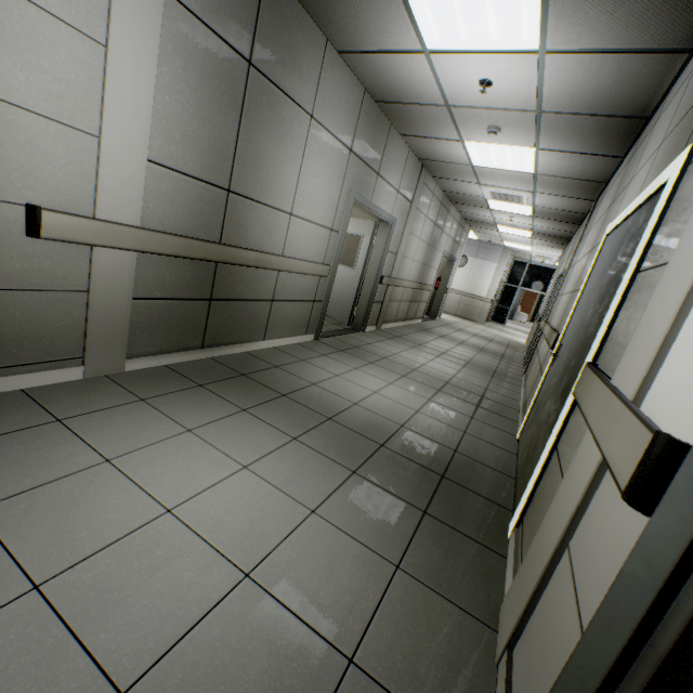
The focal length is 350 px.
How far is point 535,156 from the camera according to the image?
4.85 metres

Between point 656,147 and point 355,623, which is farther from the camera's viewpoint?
point 656,147

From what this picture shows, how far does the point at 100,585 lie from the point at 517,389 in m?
5.74

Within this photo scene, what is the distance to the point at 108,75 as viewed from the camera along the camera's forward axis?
2059 mm

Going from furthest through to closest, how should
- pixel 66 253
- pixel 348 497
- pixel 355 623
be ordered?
pixel 66 253
pixel 348 497
pixel 355 623

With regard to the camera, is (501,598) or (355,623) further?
(501,598)

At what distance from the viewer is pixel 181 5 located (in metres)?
2.28

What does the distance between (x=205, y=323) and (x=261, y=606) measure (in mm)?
2606

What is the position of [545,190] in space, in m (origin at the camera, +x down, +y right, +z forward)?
(-2.74, 3.48, 6.07)

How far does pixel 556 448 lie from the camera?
190 cm

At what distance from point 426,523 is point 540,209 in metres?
7.57

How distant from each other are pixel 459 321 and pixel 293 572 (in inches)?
535

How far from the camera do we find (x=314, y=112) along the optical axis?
144 inches

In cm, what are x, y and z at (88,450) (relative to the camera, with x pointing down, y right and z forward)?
(56, -139, 186)

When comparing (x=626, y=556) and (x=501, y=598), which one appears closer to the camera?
(x=626, y=556)

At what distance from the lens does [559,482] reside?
62.6 inches

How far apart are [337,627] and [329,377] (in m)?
2.69

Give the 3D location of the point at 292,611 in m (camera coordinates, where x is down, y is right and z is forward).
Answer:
(1.02, -0.21, 1.34)

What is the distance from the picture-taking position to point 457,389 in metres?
4.77

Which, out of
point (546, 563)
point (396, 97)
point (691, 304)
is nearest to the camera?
point (691, 304)

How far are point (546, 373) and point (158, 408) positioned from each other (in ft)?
11.2

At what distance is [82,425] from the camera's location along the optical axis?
2051 millimetres

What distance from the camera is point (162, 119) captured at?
2.42 m
